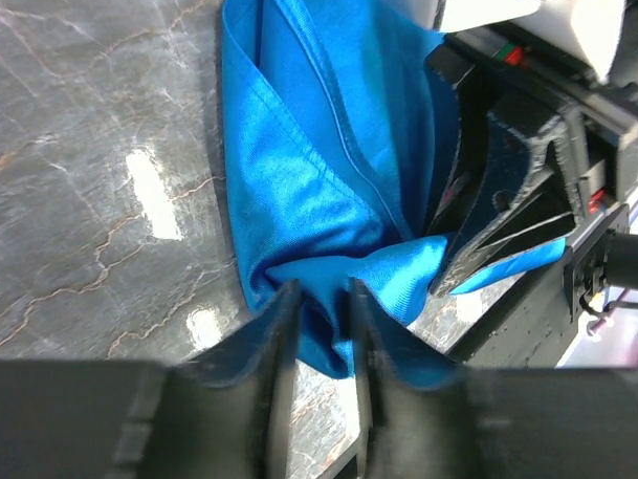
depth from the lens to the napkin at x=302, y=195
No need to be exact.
17 cm.
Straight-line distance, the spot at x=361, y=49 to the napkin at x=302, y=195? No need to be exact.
8 cm.
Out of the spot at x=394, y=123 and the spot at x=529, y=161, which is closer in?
The spot at x=529, y=161.
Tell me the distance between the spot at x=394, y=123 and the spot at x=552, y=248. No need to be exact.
15 cm.
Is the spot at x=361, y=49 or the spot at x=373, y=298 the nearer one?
The spot at x=373, y=298.
